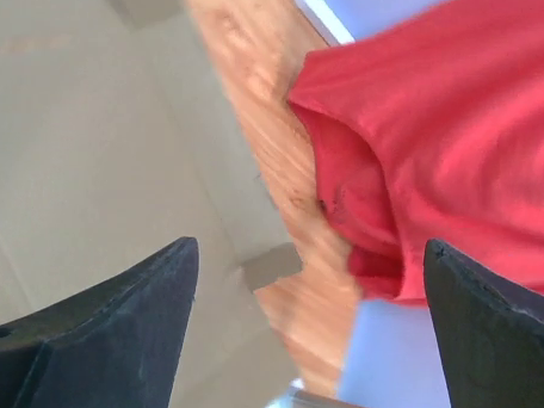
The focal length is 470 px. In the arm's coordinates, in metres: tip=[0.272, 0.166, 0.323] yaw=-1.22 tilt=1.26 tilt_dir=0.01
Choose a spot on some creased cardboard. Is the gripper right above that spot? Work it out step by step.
Creased cardboard: pixel (91, 142)
Spot straight below the gripper: (20, 278)
Offset right in the picture ≈ 0.039 m
Offset up in the picture ≈ 0.120 m
Picture right, in the arm's axes = (cos(yaw), sin(yaw)) = (cos(-1.22), sin(-1.22)) = (0.344, -0.939)
Picture up, in the arm's axes = (-sin(yaw), cos(yaw)) = (0.939, 0.344)
Move = offset right × picture right + offset up × picture up = 0.039 × (0.344, -0.939) + 0.120 × (0.939, 0.344) = (0.126, 0.005) m
New position = tip + move = (0.272, 0.166) + (0.126, 0.005) = (0.398, 0.171) m
Length of the move = √(0.126² + 0.005²) = 0.126 m
Lined up (within 0.02 m)? 0.126 ≥ 0.02, so no
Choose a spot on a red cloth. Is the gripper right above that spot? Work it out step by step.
Red cloth: pixel (510, 127)
Spot straight below the gripper: (20, 278)
Offset right in the picture ≈ 0.320 m
Offset up in the picture ≈ 0.145 m
Picture right, in the arm's axes = (cos(yaw), sin(yaw)) = (cos(-1.22), sin(-1.22)) = (0.344, -0.939)
Picture up, in the arm's axes = (-sin(yaw), cos(yaw)) = (0.939, 0.344)
Move = offset right × picture right + offset up × picture up = 0.320 × (0.344, -0.939) + 0.145 × (0.939, 0.344) = (0.246, -0.251) m
New position = tip + move = (0.272, 0.166) + (0.246, -0.251) = (0.518, -0.085) m
Length of the move = √(0.246² + (-0.251)²) = 0.351 m
Lined up (within 0.02 m)? 0.351 ≥ 0.02, so no
